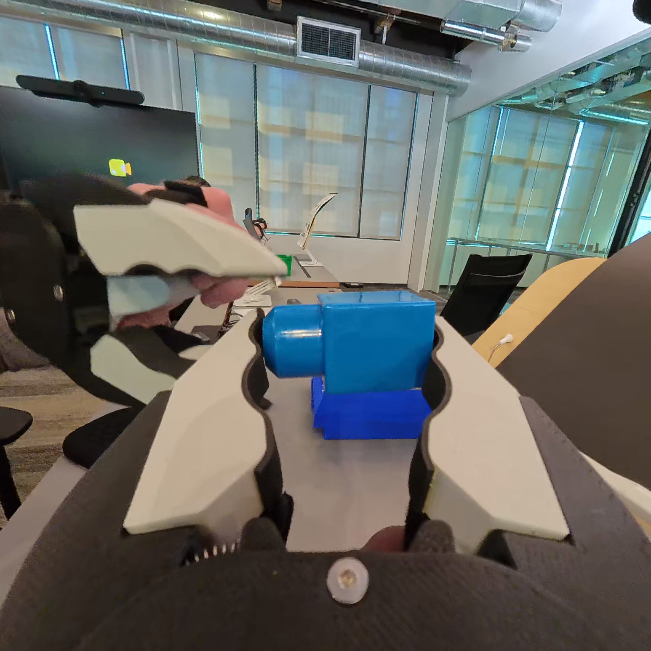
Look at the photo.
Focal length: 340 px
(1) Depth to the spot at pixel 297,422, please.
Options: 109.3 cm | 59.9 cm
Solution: 59.9 cm
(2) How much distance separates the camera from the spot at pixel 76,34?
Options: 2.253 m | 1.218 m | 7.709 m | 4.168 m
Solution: 4.168 m
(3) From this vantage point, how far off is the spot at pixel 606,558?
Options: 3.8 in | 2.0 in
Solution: 2.0 in
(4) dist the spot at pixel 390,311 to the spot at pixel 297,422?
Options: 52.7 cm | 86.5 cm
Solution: 52.7 cm
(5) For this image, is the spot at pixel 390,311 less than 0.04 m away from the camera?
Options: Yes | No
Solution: No
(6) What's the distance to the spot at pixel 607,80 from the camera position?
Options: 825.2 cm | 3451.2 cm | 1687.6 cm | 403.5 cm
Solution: 403.5 cm
